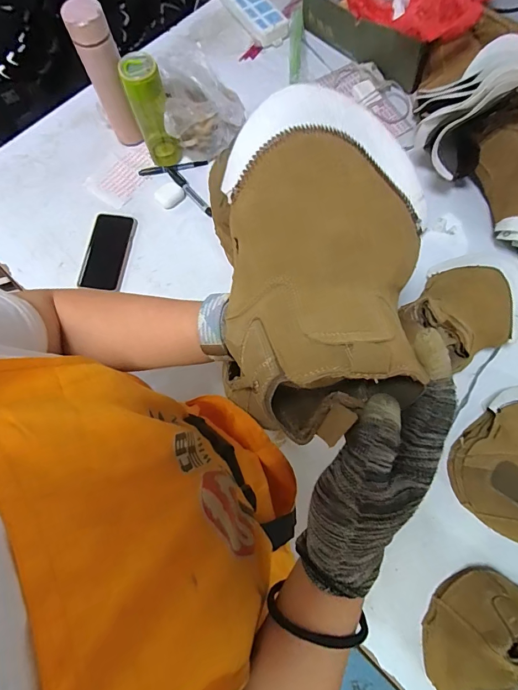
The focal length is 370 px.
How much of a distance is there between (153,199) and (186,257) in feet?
0.475

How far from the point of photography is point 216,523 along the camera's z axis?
0.880ft

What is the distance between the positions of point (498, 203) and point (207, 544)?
78.3 cm

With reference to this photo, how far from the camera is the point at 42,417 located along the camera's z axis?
21.8 cm

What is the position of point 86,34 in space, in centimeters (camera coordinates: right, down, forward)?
(-27.6, -49.6, 63.0)

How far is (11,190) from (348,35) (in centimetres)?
82.0

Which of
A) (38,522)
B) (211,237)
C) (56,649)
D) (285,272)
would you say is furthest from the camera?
(211,237)

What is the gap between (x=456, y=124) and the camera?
62.6 cm

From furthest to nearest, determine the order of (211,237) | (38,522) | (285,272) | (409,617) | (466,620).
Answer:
(211,237), (409,617), (466,620), (285,272), (38,522)

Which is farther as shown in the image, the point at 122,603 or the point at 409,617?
the point at 409,617

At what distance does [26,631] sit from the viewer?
0.154 m

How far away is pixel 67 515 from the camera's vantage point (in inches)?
7.71

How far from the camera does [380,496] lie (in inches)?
7.97

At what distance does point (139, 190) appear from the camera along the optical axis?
0.797m

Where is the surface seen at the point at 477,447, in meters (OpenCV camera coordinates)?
(0.338, 0.160, 0.556)

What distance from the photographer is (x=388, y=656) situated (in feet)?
1.710

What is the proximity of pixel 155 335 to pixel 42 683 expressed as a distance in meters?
0.247

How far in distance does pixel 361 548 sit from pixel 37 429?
199 millimetres

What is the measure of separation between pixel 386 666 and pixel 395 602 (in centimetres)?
8.5

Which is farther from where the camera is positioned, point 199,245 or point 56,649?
point 199,245

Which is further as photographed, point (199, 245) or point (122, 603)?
point (199, 245)

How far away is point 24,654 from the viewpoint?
0.149m

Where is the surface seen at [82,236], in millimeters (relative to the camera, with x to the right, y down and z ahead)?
(-360, -217, 782)
